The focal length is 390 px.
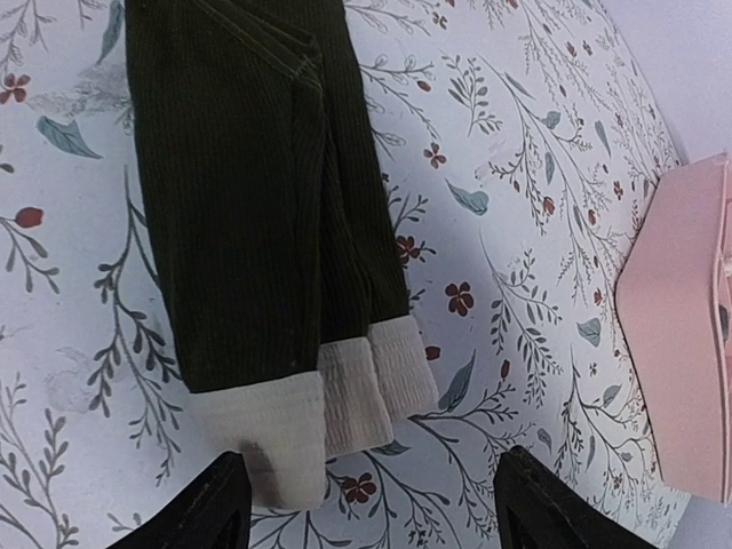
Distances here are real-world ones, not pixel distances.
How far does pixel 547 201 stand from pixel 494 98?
69 mm

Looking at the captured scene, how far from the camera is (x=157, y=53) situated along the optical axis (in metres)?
0.114

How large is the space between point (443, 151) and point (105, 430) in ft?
0.609

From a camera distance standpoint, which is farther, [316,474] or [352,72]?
[352,72]

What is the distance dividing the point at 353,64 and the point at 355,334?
0.115 metres

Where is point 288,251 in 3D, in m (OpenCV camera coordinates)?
(-0.024, -0.006, 0.116)

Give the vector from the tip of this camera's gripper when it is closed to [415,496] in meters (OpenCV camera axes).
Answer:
(0.021, 0.051, 0.064)

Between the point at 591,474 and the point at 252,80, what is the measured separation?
315 mm

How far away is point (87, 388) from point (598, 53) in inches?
17.71

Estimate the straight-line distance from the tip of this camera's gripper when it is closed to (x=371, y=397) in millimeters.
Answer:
31

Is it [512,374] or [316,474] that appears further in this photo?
[512,374]

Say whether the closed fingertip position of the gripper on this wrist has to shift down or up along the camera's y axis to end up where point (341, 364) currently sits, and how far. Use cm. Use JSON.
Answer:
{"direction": "up", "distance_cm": 2.3}

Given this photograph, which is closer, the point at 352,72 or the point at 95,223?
the point at 95,223

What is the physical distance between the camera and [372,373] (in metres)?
0.124

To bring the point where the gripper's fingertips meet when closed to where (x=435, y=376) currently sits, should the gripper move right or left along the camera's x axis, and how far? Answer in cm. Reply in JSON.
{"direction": "right", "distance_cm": 2.8}

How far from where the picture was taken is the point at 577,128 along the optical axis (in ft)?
0.808

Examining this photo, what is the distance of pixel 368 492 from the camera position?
0.147 meters

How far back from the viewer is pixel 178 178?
0.110 m

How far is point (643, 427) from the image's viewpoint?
27.1 centimetres

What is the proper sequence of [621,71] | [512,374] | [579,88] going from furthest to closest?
[621,71] > [579,88] > [512,374]

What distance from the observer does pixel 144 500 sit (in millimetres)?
107

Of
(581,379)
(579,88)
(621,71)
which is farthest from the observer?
(621,71)

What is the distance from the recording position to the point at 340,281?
0.412 feet

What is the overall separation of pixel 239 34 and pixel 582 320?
24.6 cm

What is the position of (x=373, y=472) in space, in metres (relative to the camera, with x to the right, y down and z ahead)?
(0.002, 0.085, 0.149)

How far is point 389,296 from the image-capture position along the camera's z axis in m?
0.140

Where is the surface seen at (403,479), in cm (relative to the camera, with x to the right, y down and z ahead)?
(1.6, 9.2, 15.5)
